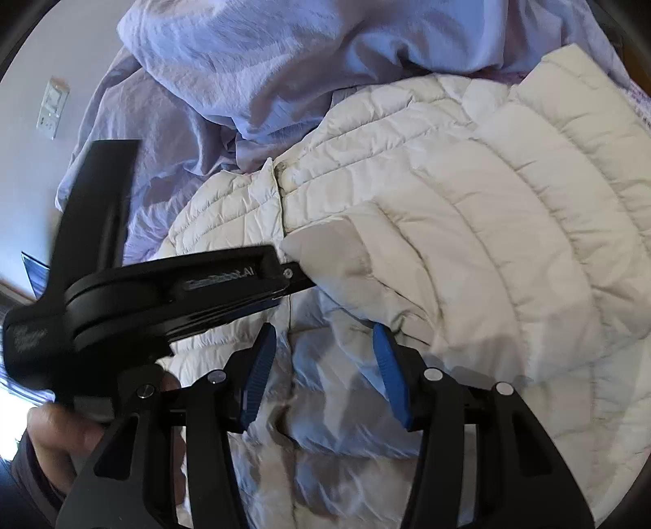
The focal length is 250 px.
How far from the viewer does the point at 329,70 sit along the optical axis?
8.48 inches

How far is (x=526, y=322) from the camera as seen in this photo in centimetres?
10.1

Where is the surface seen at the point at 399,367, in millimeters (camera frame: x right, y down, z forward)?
(27, 38, 84)

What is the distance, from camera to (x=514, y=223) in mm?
122

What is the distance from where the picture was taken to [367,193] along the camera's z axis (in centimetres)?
19.5

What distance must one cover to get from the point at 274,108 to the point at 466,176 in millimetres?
213

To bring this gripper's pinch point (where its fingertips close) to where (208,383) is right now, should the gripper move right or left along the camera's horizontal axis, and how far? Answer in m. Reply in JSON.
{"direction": "left", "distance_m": 0.041}

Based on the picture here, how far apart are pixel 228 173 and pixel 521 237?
0.327 metres

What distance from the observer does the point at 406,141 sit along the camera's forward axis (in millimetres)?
191

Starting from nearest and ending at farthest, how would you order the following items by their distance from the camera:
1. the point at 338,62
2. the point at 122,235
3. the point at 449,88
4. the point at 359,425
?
the point at 122,235 < the point at 359,425 < the point at 449,88 < the point at 338,62

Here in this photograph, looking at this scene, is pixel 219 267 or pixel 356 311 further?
pixel 356 311

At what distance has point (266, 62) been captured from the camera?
0.188 meters

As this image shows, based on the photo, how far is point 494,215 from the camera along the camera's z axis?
130mm

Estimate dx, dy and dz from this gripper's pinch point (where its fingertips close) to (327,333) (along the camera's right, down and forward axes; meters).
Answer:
(0.001, 0.011, 0.039)

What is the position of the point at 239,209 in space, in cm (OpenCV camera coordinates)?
(-9.7, -6.2, 26.9)

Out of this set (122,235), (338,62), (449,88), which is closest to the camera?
(122,235)

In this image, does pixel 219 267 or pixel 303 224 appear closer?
pixel 219 267

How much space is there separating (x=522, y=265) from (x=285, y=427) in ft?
0.603

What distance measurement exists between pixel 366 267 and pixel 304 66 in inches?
8.68

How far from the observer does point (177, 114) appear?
0.267 m

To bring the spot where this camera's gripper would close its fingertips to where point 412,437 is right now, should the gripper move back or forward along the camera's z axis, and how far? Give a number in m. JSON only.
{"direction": "back", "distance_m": 0.023}

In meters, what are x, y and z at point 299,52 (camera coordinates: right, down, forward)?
(-0.025, -0.207, 0.179)

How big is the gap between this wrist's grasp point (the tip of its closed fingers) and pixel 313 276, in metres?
0.033

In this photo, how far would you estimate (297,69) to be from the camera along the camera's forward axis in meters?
0.201

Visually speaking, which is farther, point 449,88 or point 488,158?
point 449,88

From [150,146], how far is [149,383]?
1.233 ft

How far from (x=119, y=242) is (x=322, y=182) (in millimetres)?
180
